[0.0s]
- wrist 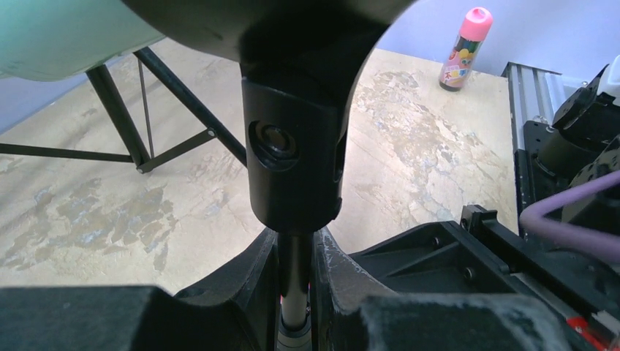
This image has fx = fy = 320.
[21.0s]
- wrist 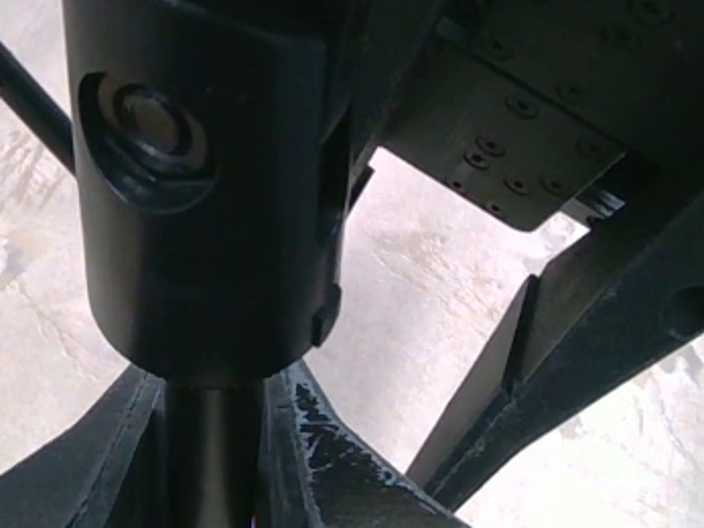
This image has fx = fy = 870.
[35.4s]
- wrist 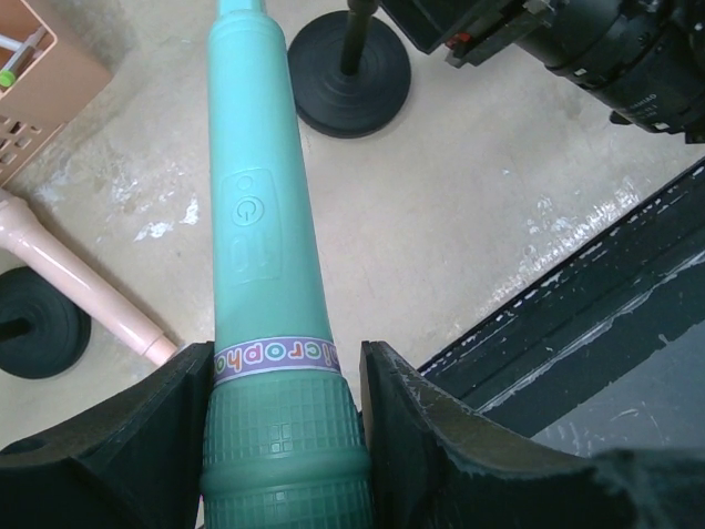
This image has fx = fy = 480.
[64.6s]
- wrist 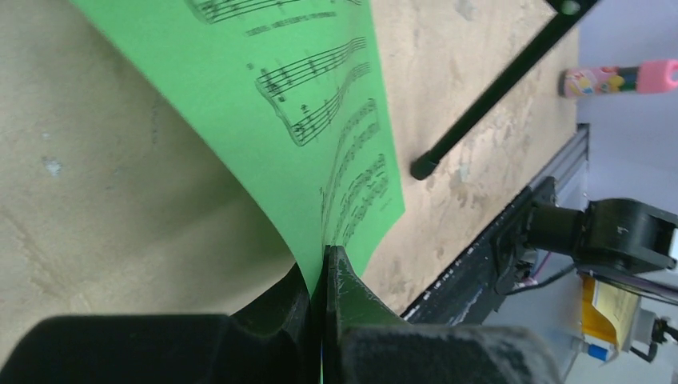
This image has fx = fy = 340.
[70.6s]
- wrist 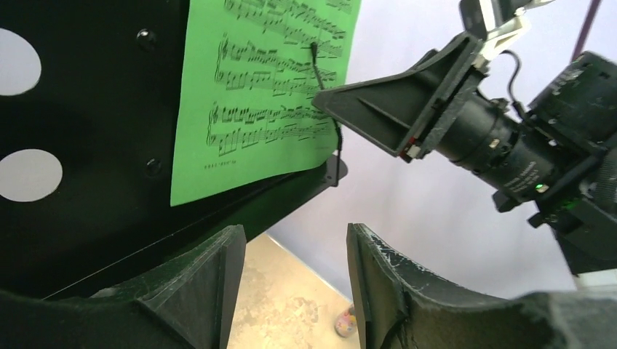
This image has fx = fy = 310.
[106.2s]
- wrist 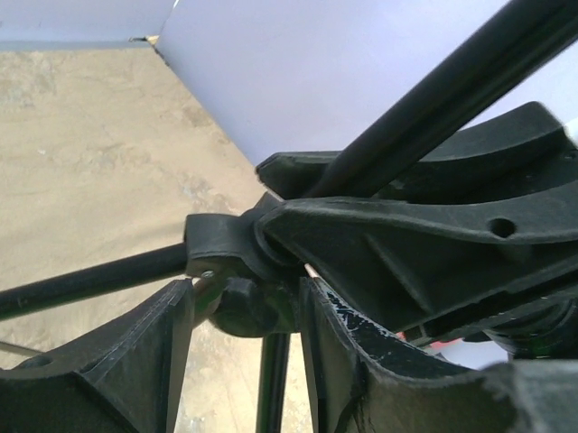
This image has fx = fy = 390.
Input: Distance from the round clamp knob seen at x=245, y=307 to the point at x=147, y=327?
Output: around 2.0 in
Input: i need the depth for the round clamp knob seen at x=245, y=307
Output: around 5.5 in
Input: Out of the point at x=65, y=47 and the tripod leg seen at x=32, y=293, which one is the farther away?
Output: the point at x=65, y=47
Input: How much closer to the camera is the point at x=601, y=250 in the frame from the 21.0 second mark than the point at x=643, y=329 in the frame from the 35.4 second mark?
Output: 11.9 in
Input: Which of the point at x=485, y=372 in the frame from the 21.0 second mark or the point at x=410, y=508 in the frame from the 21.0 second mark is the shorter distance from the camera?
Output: the point at x=410, y=508 in the frame from the 21.0 second mark
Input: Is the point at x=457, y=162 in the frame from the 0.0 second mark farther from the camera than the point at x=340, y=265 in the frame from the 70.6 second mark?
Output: no
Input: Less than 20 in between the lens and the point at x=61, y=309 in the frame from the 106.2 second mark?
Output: yes
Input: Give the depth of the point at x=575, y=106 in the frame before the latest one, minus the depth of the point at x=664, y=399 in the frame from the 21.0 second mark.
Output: -6.5 in
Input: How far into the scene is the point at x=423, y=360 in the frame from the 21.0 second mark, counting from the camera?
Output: around 15.0 in
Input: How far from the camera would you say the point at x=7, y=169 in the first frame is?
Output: around 15.8 in
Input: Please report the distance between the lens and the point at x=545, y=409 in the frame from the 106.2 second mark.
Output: around 1.2 in
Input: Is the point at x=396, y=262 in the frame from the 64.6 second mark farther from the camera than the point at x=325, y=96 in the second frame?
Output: yes
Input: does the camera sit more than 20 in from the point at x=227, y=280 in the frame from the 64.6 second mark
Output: no
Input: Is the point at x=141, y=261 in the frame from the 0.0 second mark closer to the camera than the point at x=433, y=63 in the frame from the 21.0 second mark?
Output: no
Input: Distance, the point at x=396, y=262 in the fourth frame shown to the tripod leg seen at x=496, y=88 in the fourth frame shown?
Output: around 6.5 in
